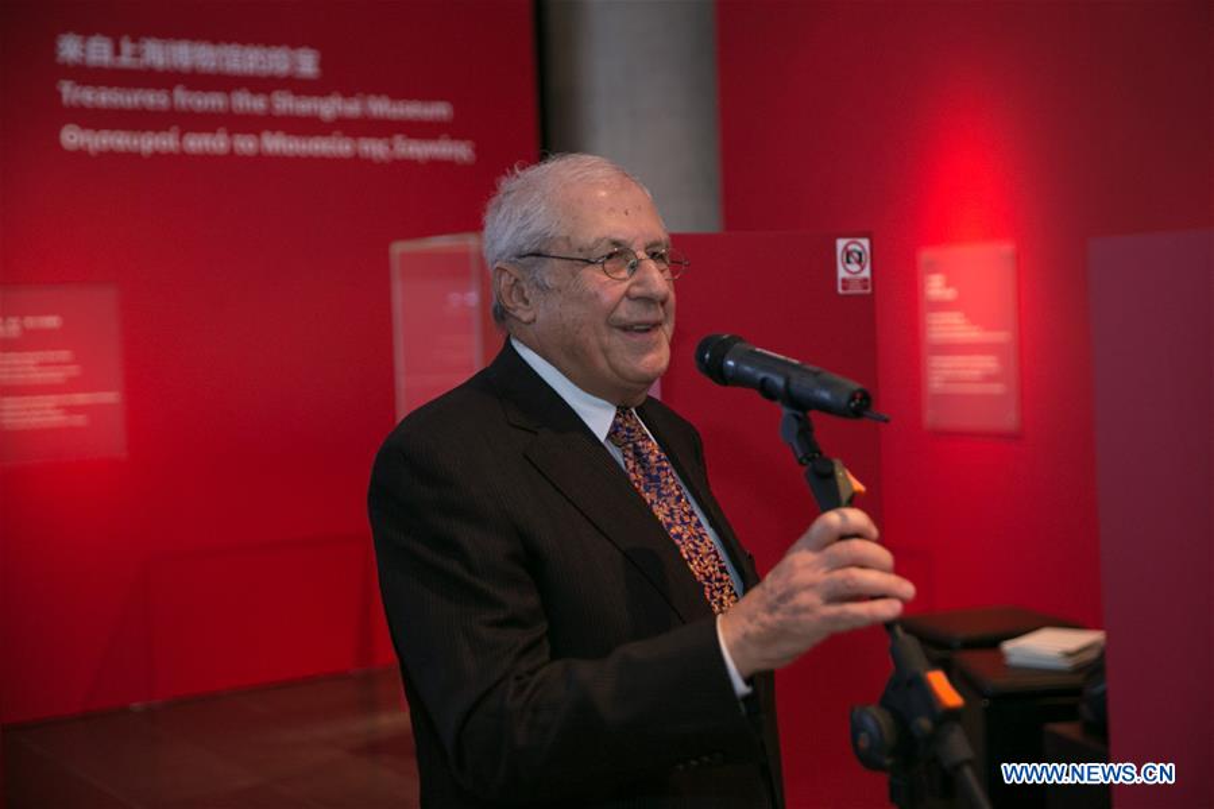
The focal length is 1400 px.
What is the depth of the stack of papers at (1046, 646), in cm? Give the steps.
Edges: (1000, 645), (1102, 650)
True size across the line of sight ~ 29.4 cm
Size in the image = sqrt((1102 - 1000)**2 + (650 - 645)**2) = 102 px
Distance from the camera = focal length * true size / size in the image = 1400 * 29.4 / 102 = 403.5 cm
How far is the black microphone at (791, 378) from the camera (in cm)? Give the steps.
Edges: (695, 351), (889, 419)
True size across the line of sight ~ 21.8 cm
Size in the image = sqrt((889 - 695)**2 + (419 - 351)**2) = 206 px
Distance from the camera = focal length * true size / size in the image = 1400 * 21.8 / 206 = 148.2 cm
